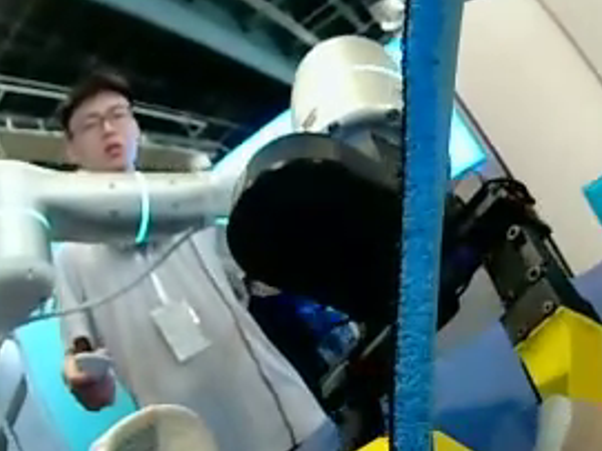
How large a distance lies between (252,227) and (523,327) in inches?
4.48

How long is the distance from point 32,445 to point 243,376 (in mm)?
1731

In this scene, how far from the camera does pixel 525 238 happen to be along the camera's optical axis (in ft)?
0.471

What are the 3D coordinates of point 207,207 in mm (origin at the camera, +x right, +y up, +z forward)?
(-148, 29, 729)

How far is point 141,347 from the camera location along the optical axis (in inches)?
36.72

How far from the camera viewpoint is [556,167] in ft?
5.665

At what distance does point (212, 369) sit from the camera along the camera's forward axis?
3.133ft

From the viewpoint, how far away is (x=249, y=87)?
241.29 inches

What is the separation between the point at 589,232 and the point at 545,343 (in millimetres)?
1902

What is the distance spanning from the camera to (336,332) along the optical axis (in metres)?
2.227

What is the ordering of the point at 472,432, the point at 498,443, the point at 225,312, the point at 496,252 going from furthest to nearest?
the point at 225,312 → the point at 472,432 → the point at 498,443 → the point at 496,252

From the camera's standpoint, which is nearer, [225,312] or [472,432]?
[472,432]

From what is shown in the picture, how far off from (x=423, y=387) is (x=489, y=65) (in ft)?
6.760

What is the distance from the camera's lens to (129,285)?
2.939 ft

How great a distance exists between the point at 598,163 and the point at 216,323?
1678 millimetres

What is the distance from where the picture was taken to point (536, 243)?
5.53 inches

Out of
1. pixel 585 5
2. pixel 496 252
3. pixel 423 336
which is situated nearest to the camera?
pixel 423 336

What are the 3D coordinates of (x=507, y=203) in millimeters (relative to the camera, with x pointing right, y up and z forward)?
(73, 9, 156)

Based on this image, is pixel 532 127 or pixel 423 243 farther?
pixel 532 127

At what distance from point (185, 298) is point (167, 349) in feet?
0.385

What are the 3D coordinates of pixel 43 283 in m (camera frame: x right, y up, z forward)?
(-0.322, -0.061, 0.512)

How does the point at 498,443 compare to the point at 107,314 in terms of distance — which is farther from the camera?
the point at 107,314

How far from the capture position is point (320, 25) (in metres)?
5.867
